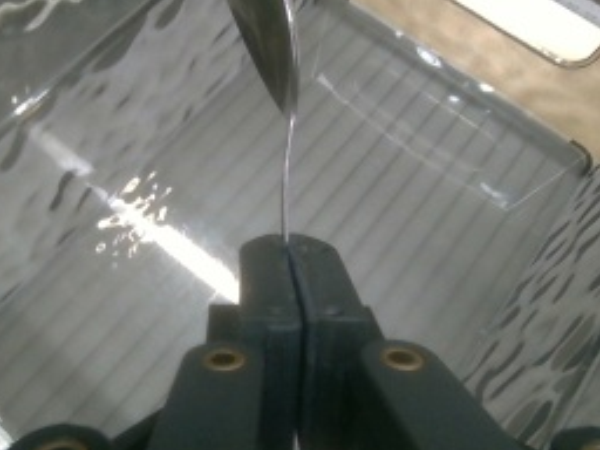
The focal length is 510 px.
Please report the distance between the lens and the point at (134,45). Use mm. Answer in JSON. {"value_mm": 155}
Quick one: depth of the metal spoon near (266,19) (mm)? Answer in JSON. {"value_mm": 100}
camera to the point at (469,52) distance pls
Use mm. Answer in JSON. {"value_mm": 239}
